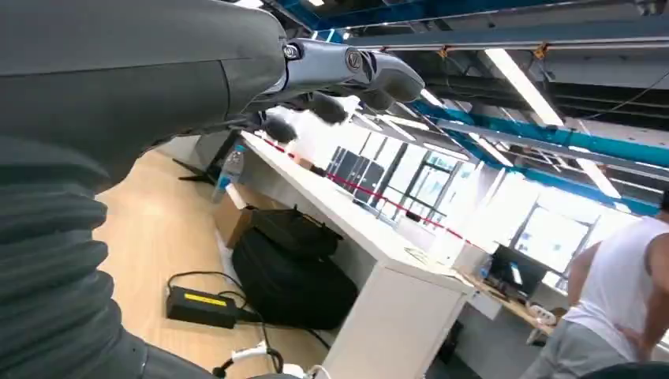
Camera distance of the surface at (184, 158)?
1.5 metres.
